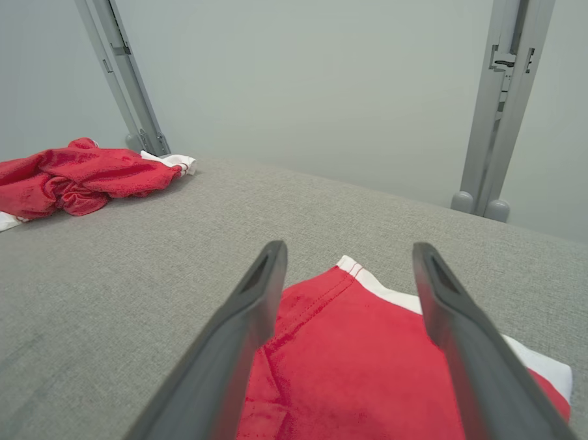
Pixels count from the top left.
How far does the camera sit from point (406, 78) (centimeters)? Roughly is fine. 56 centimeters
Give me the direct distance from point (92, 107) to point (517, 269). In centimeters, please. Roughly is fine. 112 centimeters
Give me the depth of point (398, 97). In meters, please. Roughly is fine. 0.59 meters
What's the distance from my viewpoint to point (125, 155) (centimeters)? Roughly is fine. 45 centimeters
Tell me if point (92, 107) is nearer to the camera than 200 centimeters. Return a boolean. True
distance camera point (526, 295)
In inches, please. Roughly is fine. 9 inches
